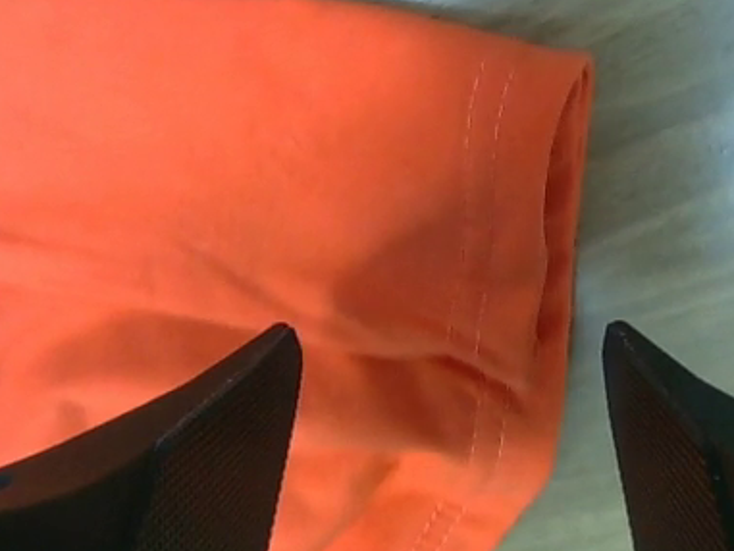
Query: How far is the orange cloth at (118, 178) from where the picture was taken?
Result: roughly 174 millimeters
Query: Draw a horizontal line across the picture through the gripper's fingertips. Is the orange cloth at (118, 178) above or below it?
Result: above
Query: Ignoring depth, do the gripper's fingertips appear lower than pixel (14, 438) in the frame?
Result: no
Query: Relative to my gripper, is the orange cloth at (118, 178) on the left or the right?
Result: left
